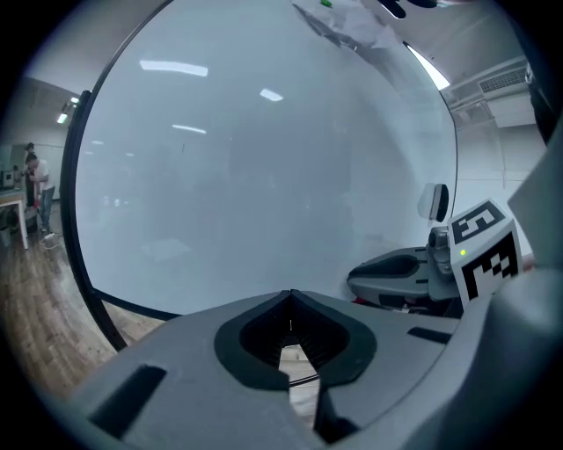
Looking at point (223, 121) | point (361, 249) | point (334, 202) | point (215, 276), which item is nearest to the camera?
point (223, 121)

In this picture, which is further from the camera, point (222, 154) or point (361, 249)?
point (361, 249)

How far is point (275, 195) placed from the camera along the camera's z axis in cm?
15.0

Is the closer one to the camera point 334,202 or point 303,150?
point 303,150

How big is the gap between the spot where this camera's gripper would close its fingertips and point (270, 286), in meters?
0.083

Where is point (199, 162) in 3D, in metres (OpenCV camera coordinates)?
(-0.092, -0.067, 0.117)

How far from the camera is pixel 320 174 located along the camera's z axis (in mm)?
159

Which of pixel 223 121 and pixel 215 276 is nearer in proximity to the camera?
pixel 223 121

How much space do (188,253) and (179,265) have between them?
24 mm

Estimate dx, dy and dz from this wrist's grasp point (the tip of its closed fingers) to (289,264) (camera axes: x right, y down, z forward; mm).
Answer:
(-4, 1, 69)

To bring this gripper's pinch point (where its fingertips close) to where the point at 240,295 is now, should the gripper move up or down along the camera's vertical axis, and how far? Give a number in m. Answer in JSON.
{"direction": "down", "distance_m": 0.046}

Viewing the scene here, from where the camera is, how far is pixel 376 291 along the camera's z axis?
125 mm

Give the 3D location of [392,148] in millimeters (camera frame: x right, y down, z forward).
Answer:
(195, -142, 186)

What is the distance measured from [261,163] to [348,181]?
122 millimetres

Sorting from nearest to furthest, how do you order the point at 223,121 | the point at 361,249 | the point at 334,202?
the point at 223,121
the point at 334,202
the point at 361,249

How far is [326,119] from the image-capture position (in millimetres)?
142

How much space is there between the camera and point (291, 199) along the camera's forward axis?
0.157 metres

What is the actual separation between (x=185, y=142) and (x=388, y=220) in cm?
33.5

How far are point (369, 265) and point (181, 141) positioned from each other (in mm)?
276

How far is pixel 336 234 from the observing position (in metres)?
0.190

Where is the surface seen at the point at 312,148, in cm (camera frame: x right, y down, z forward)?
(3.1, -9.5, 14.8)

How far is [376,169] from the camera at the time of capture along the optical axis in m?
0.184

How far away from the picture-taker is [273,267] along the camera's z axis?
173 millimetres

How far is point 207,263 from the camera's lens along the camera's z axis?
0.145 meters

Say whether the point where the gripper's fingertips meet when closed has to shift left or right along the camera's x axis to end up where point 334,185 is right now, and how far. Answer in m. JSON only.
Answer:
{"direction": "right", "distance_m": 0.056}

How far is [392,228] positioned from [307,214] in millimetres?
206

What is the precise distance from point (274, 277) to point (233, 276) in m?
0.055
